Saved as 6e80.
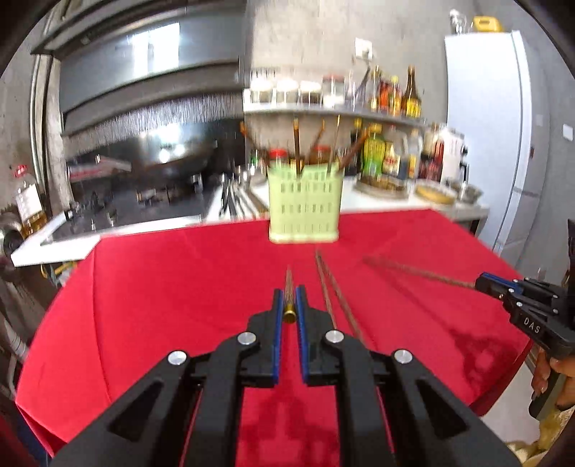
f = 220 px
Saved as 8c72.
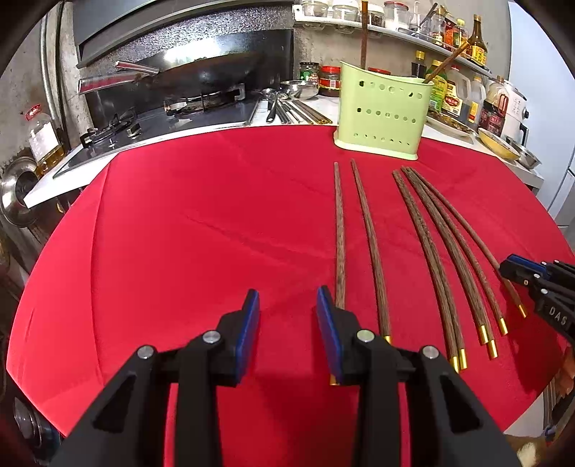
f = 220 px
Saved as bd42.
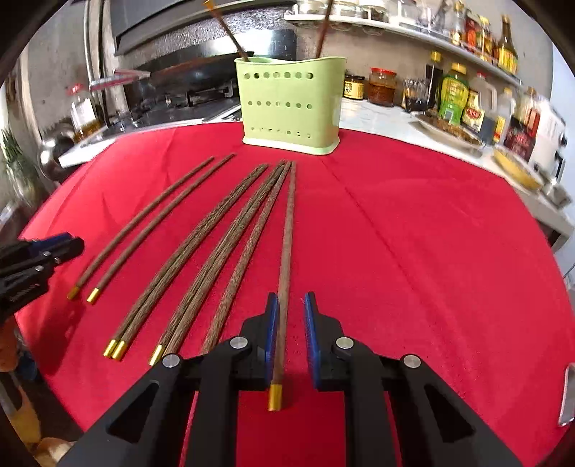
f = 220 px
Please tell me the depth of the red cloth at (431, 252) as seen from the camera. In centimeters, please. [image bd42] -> Roughly 16.7 cm from the viewpoint.
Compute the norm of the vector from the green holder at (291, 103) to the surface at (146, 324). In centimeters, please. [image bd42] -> approx 28.1 cm
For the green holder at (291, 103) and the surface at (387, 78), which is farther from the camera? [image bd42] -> I'd go with the surface at (387, 78).
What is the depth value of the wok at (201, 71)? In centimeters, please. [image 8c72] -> I'd estimate 35.4 cm.
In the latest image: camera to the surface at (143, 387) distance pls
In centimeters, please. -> About 4.8 cm.
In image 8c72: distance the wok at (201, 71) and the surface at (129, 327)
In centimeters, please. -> roughly 50.1 cm
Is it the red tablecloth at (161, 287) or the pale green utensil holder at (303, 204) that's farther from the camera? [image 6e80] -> The farther one is the pale green utensil holder.
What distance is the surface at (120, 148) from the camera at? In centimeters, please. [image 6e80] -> Roughly 69.9 cm from the viewpoint.
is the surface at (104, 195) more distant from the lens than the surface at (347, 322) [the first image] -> yes
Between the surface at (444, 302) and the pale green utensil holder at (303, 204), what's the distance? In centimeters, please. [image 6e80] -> Roughly 30.0 cm.
